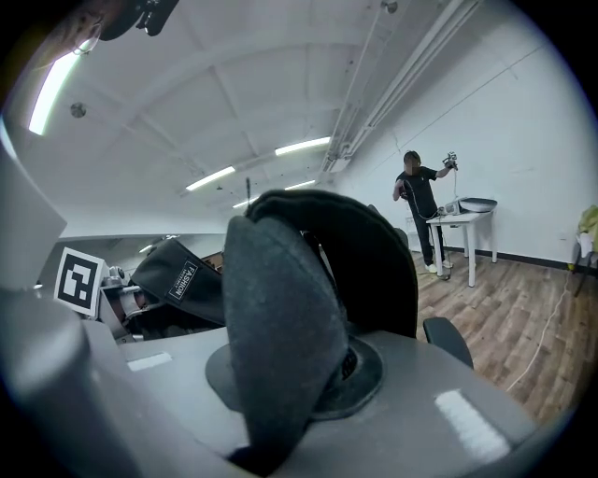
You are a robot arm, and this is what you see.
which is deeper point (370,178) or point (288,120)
point (370,178)

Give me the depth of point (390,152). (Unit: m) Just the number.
2.54

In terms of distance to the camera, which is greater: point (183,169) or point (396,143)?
point (183,169)

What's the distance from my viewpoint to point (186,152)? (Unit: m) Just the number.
2.51

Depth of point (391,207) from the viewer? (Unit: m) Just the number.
3.12

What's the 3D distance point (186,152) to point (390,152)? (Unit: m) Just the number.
4.72

